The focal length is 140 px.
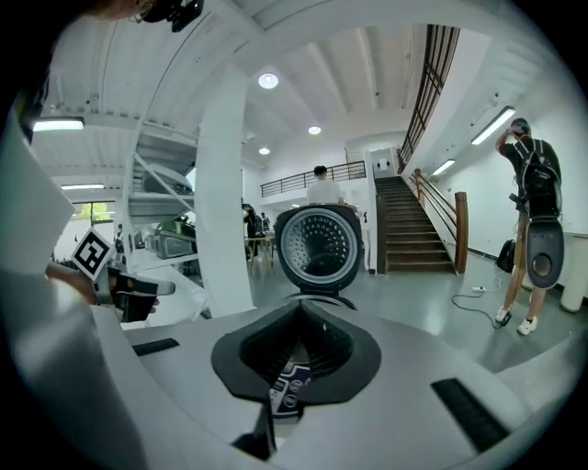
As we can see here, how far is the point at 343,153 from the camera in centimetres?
532.1

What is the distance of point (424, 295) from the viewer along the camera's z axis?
4.214 feet

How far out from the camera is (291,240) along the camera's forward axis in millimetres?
429

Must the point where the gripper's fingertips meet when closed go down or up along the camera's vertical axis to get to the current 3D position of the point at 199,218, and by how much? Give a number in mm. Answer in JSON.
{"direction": "up", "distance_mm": 149}

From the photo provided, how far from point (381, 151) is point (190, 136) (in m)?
6.429

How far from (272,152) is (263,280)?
6571mm

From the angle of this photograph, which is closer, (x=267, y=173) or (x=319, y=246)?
(x=319, y=246)

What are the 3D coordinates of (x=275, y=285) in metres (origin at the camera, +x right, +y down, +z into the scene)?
(-0.428, 0.861, 2.195)

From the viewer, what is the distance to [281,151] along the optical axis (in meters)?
6.305

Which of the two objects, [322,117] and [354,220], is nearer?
[354,220]

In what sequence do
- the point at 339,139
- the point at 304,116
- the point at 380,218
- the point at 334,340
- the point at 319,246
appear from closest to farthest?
the point at 334,340 → the point at 319,246 → the point at 380,218 → the point at 304,116 → the point at 339,139

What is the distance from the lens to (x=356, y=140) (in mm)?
5021

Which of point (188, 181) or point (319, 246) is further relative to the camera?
point (188, 181)

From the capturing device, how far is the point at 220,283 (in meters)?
0.754

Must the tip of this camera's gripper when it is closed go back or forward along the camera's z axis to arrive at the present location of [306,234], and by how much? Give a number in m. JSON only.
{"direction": "forward", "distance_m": 0.304}

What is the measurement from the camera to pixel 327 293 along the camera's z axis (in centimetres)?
40.3

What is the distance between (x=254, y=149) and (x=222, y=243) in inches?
272.57

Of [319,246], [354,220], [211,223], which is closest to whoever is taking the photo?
[354,220]

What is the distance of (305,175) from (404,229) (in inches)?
189.73

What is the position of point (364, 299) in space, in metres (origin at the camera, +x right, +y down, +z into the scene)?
(0.780, 0.811, 1.530)

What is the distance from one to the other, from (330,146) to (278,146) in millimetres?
2604

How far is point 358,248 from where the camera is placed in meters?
0.353

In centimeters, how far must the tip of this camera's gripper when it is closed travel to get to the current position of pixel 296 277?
34.2

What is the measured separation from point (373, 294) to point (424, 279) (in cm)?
91.1

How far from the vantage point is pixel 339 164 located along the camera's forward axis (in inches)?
217.67

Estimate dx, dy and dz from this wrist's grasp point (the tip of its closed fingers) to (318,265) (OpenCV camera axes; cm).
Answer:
(6.0, 4.4, 30.9)

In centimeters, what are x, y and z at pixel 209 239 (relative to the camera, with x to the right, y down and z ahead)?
(-53.0, 2.9, 71.2)
